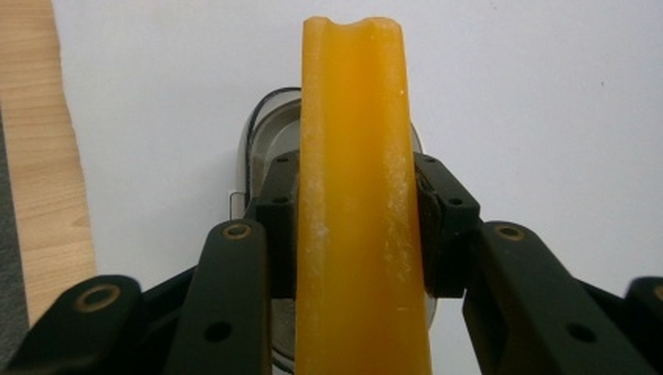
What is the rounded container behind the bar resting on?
A white sheet on a wooden surface

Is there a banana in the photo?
No, there isn't.

Does the spot at pixel <471, 214> fall at a range of less than 0.18 m from the camera? (yes/no)
Yes.

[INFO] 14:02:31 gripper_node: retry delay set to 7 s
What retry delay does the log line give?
7 s

What's the distance between the spot near <261, 133> and the spot near <354, 203>?
0.093 m.

What distance is the spot near <354, 203> from the camera at?
0.087 m.

Depth-wise, the spot near <261, 133> or the spot at pixel <324, 208>: which comes first?
The spot at pixel <324, 208>.

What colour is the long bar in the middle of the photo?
Yellow-orange

